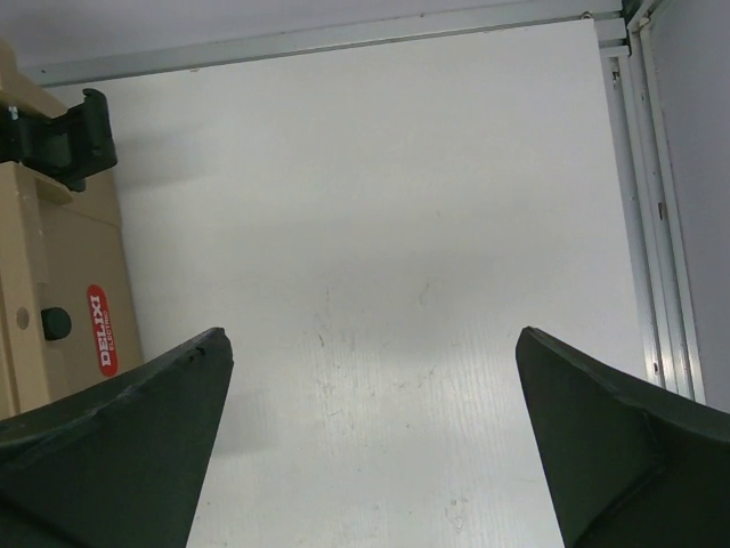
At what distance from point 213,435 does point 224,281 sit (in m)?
0.354

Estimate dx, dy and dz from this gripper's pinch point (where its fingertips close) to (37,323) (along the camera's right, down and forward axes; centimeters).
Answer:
(-20.7, 1.3, 16.0)

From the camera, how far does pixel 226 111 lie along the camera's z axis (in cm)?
49.4

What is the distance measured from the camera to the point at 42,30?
470mm

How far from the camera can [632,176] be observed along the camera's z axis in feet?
1.547

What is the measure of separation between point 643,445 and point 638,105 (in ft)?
1.655

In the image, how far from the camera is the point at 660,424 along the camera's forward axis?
0.244ft

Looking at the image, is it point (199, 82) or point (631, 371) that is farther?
point (199, 82)

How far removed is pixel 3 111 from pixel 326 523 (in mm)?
410

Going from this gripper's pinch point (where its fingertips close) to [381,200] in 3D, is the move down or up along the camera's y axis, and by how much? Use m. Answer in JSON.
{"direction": "up", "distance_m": 0.089}

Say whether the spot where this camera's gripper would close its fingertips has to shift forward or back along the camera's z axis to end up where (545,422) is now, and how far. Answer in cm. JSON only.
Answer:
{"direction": "back", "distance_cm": 2.6}

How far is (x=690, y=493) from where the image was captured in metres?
0.066

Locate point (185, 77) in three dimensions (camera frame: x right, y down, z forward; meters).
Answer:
(-0.181, -0.200, 0.502)

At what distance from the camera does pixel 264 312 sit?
0.470m

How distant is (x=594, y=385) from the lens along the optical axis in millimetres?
96

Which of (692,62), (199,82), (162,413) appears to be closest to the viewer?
(162,413)

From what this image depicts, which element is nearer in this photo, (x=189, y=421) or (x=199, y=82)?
(x=189, y=421)

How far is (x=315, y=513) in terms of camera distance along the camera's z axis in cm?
44.6

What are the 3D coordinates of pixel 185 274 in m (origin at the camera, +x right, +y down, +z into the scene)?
(-0.173, 0.000, 0.481)

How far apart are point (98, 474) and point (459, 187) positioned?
42.2 cm

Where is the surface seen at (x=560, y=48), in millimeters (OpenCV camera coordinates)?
(191, -219, 470)

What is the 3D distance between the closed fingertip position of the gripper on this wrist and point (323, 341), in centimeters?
31.8

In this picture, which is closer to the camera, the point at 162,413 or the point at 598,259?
the point at 162,413

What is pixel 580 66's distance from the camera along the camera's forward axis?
1.531 feet

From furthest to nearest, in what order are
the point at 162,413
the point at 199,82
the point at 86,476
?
the point at 199,82 → the point at 162,413 → the point at 86,476

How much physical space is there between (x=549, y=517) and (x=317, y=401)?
23.1 centimetres

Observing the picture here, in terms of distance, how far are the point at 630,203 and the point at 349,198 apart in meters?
0.271
